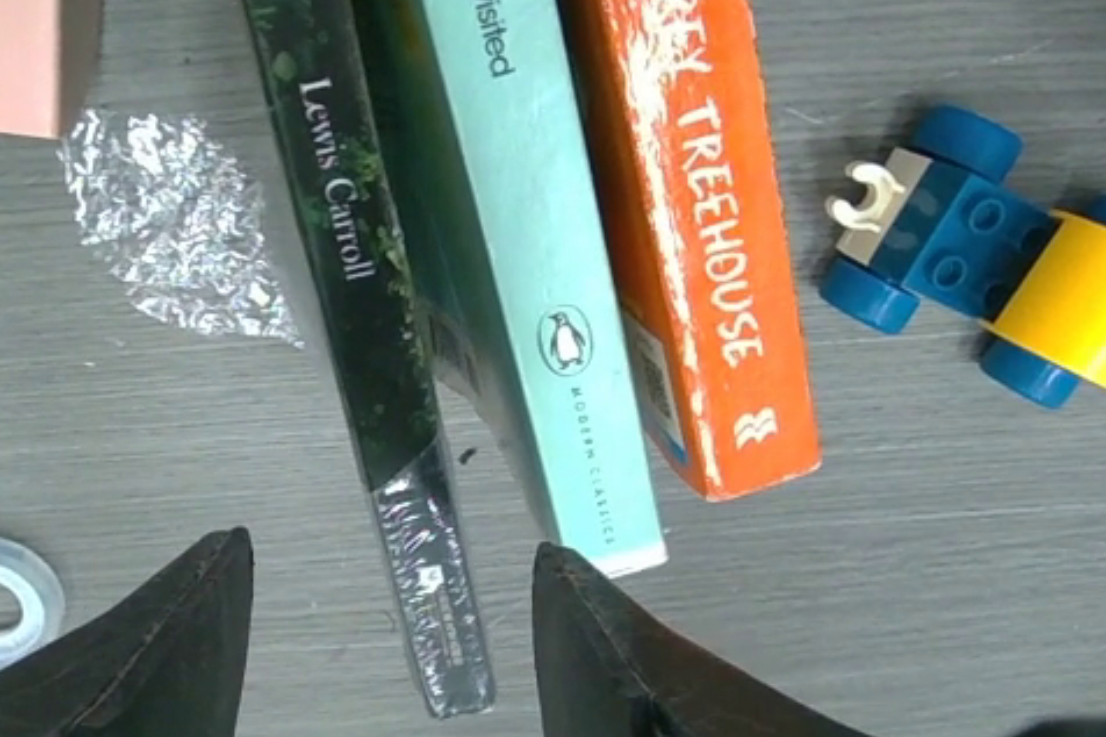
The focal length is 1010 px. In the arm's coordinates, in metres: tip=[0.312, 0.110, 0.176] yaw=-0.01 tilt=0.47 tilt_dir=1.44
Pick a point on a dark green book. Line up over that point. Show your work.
Dark green book: pixel (437, 612)
Where the gripper would land: (381, 510)
Gap right in the image ~ 0.009 m
Gap up in the image ~ -0.020 m
Image right, in the arm's axes = (cos(yaw), sin(yaw)) = (cos(-0.01), sin(-0.01)) = (1.000, -0.010)
Image up, in the arm's axes = (-sin(yaw), cos(yaw)) = (0.010, 1.000)
Move = gap right * image right + gap up * image up = 0.009 * (1.000, -0.010) + (-0.020) * (0.010, 1.000) = (0.009, -0.020) m
Target = tip + move = (0.312, 0.110) + (0.009, -0.020) = (0.321, 0.090) m
Length of the move = sqrt(0.009**2 + (-0.020)**2) = 0.022 m
Lined up already (within 0.02 m)? 0.022 >= 0.02, so no
